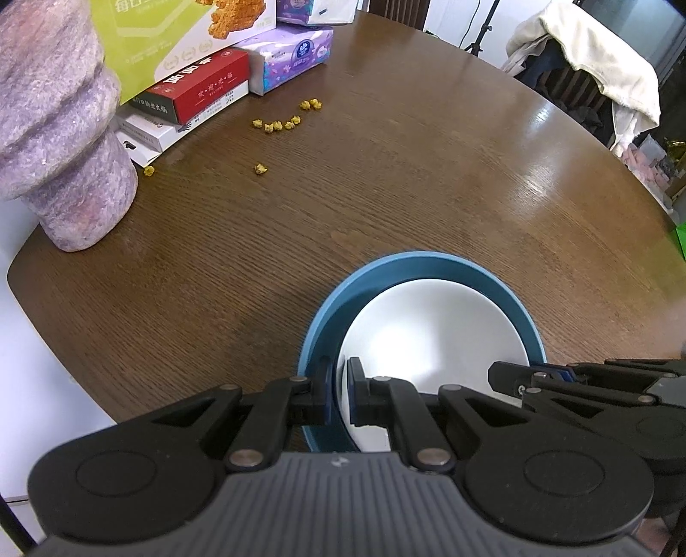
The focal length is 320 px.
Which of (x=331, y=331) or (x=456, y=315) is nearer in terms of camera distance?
(x=331, y=331)

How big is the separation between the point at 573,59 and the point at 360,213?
4.090 ft

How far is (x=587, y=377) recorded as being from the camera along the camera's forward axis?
127mm

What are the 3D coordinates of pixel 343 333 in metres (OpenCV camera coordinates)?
(0.001, 0.024, 0.168)

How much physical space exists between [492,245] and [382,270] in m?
0.171

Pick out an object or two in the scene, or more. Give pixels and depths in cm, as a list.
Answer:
- blue bowl [386,269]: 17.3 cm
- white bowl [433,325]: 19.1 cm
- brown table [386,171]: 29.9 cm

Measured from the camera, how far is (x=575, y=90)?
2.792ft

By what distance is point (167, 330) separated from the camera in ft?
0.685

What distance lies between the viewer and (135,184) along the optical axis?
241mm

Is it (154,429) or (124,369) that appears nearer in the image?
(154,429)

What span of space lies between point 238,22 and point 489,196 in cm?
33.7

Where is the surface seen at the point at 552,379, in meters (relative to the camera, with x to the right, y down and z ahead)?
(0.100, 0.044, 0.125)

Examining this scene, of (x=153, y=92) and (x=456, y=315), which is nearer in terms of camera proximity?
(x=456, y=315)

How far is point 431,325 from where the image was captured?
19.1cm

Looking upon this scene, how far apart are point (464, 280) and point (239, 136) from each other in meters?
0.256

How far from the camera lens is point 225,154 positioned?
279 millimetres

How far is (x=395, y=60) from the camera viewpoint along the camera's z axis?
0.411m

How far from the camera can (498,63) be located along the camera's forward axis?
121.0cm
